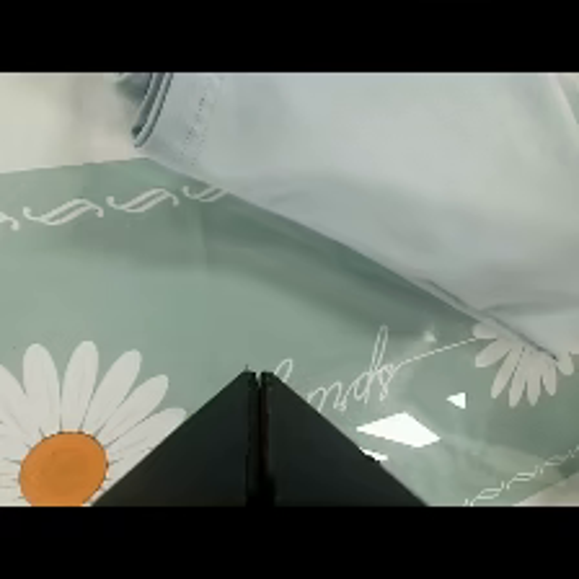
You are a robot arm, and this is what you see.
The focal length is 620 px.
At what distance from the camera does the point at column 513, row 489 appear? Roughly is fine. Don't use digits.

Four hundred thirty-four millimetres

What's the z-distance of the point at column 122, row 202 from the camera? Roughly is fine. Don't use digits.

Two hundred seventy-three millimetres

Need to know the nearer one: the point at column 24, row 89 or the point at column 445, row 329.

The point at column 24, row 89

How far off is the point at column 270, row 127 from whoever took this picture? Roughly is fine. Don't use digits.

Three hundred two millimetres

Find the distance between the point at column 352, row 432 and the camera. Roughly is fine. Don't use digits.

Three hundred fifty-seven millimetres

